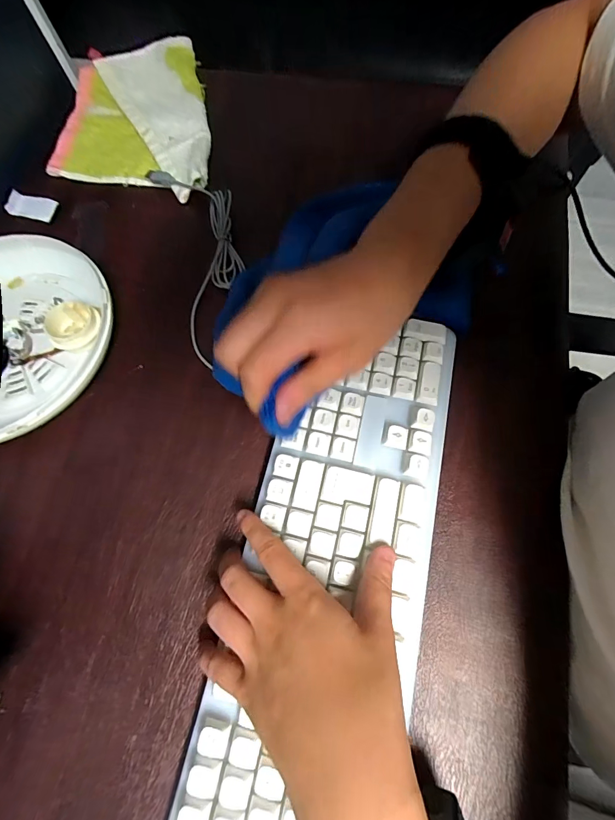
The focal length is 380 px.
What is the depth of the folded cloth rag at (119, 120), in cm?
43.6
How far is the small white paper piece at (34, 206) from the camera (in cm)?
41.1
